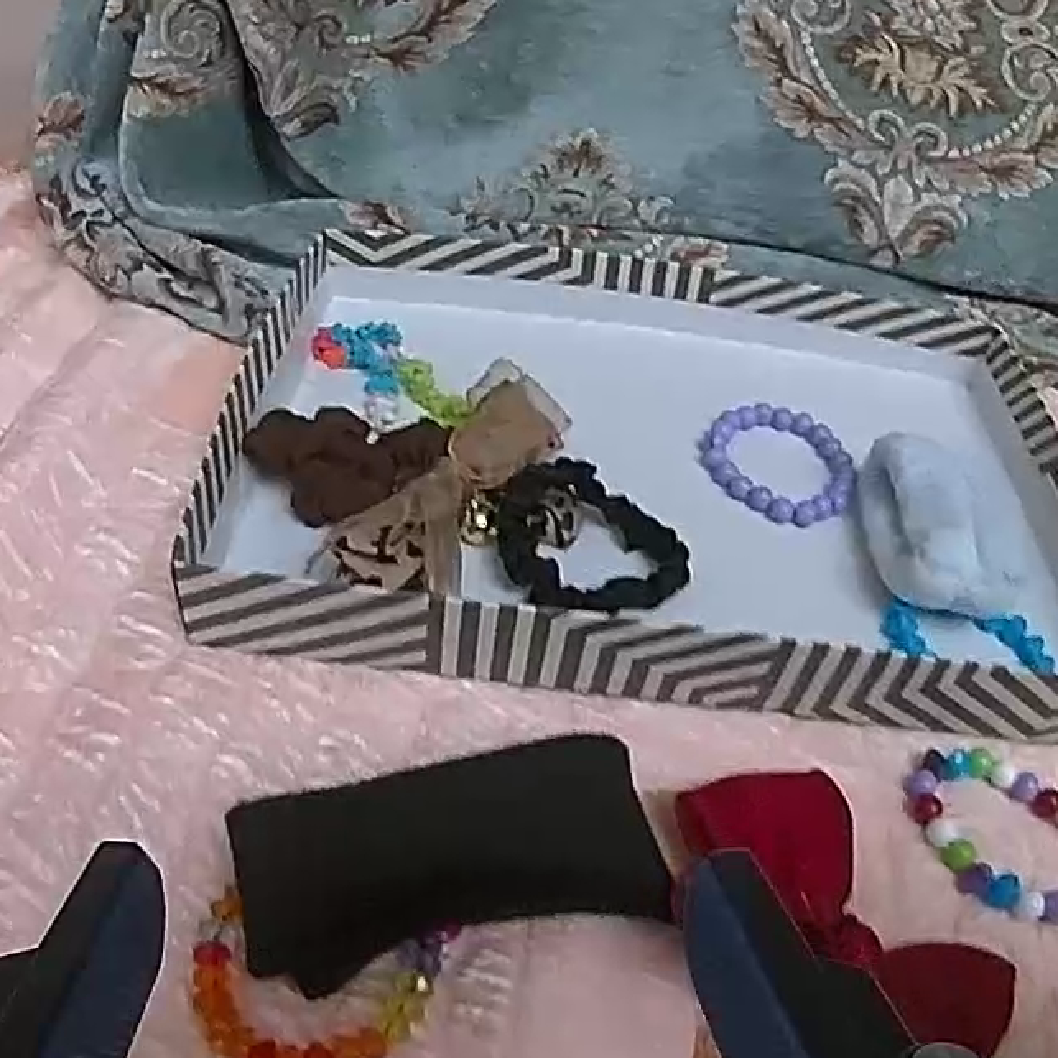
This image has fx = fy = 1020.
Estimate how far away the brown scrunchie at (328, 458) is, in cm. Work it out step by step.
Physical size ≈ 6.3 cm
Opposite edges: (260, 470), (437, 461)
Apparent size = sqrt((437 - 260)^2 + (470 - 461)^2) = 177 px
Distance from the camera = focal length * physical size / apparent size = 1020 * 6.3 / 177 = 36.3 cm
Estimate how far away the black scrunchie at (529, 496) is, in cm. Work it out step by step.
Physical size ≈ 6.5 cm
Opposite edges: (502, 486), (653, 606)
Apparent size = sqrt((653 - 502)^2 + (606 - 486)^2) = 193 px
Distance from the camera = focal length * physical size / apparent size = 1020 * 6.5 / 193 = 34.4 cm
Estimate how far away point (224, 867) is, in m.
0.259
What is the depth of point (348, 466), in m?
0.351
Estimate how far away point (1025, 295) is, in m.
0.465
